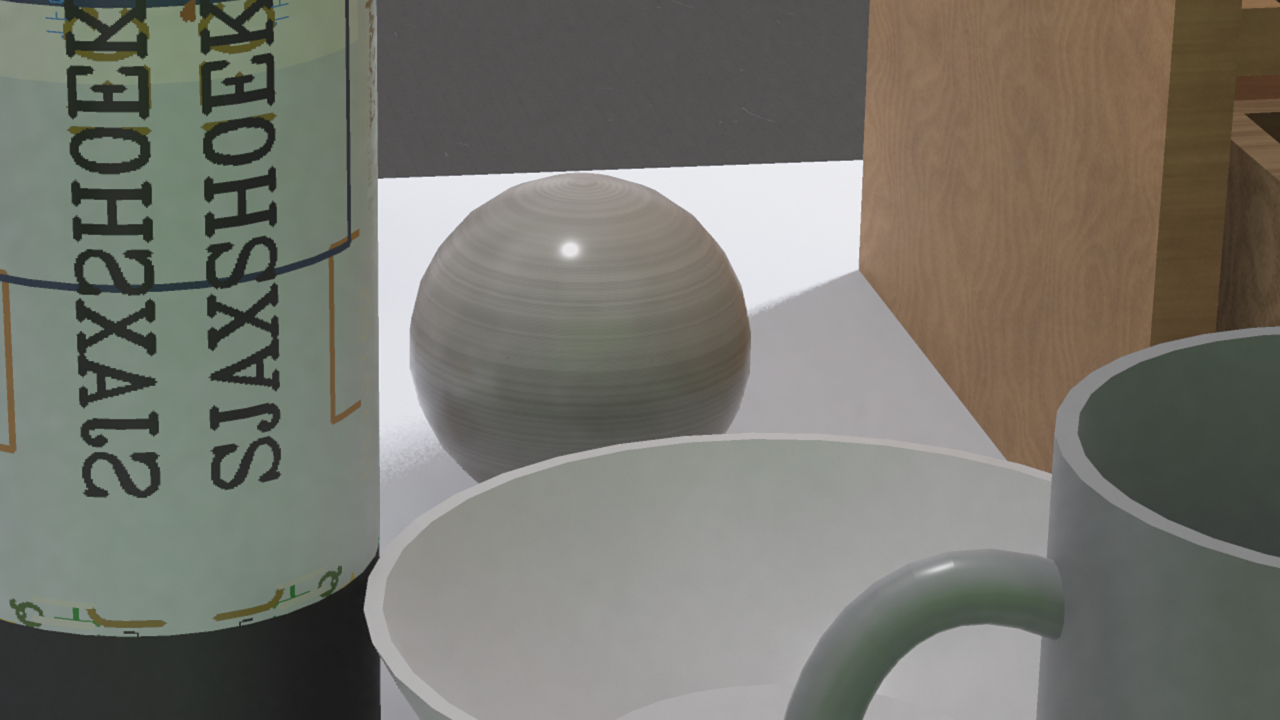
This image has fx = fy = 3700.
The depth at the ball @ (576, 325) is 69 cm.
A straight line from pixel (855, 140) to the ball @ (576, 325) would be 258 cm long.
From the viewpoint of this photo, pixel (145, 150) is 55 cm away.
The range from the camera to pixel (855, 140) is 325 cm.
Seen from the camera, of pixel (427, 331) and pixel (699, 1) the further one is pixel (699, 1).
In camera coordinates, pixel (720, 95) has a depth of 337 cm.
Looking through the camera, pixel (378, 658) is about 62 cm away.
The distance from pixel (378, 658) to pixel (699, 1) is 307 cm.
